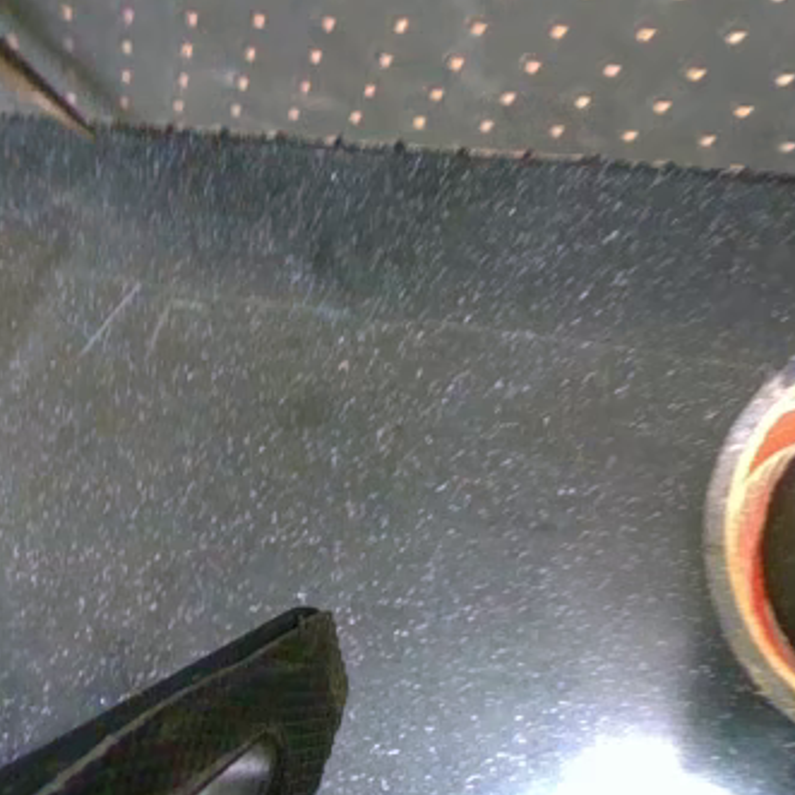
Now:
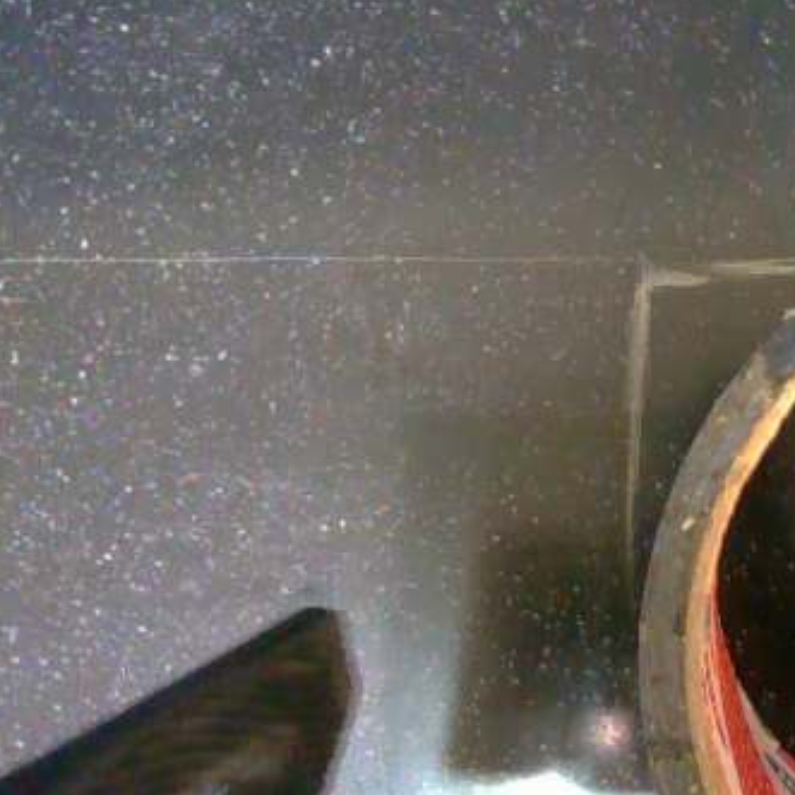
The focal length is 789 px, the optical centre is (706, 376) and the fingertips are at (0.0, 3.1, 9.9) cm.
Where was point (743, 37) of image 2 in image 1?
out of view
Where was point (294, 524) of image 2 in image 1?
[544, 487]
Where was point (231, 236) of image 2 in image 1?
[544, 325]
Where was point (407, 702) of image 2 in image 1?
[587, 601]
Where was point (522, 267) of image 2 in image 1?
[699, 364]
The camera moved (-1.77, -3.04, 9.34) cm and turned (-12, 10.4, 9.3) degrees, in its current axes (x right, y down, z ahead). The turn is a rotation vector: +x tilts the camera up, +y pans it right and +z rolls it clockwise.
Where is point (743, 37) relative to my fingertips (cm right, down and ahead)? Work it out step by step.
Match in image 1: out of view, so can't triangulate
Depth ≈ 14.1 cm
Right of the camera = (x - centre x) × depth / focal length = (743 - 706) × 14.1 / 789 = 0.7 cm
Down from the camera = (y - centre y) × depth / focal length = (37 - 376) × 14.1 / 789 = -6.1 cm
Offset = (right, down, depth) - fingertips = (0.7, -6.1, 14.1) - (0.0, 3.1, 9.9) = (0.7, -9.2, 4.2) cm
Between the fingers? no
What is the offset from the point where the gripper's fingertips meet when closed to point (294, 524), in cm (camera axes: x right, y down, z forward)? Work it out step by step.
Match in image 1: (544, 487)
Lens distortion: small
Without the rotation = (544, 487) rotated by (12, -10.4, -9.3) degrees = (398, 361)
Shift in y = 361 - 524 = -163 px
Pixels from centre = 361 - 376 = -15 px
Depth = (focal length × move down - pixels from centre × move ahead) / shift = (789 × (-3.04) - (-15) × 9.34) / (-163) = (-2398.56 - (-140.1)) / (-163) = -2258.46 / (-163) = 13.9 cm
Right of the camera = (x - centre x) × depth / focal length = (294 - 706) × 13.9 / 789 = -7.3 cm
Down from the camera = (y - centre y) × depth / focal length = (524 - 376) × 13.9 / 789 = 2.6 cm
Offset = (right, down, depth) - fingertips = (-7.3, 2.6, 13.9) - (0.0, 3.1, 9.9) = (-7.3, -0.5, 4.0) cm
Between the fingers? no
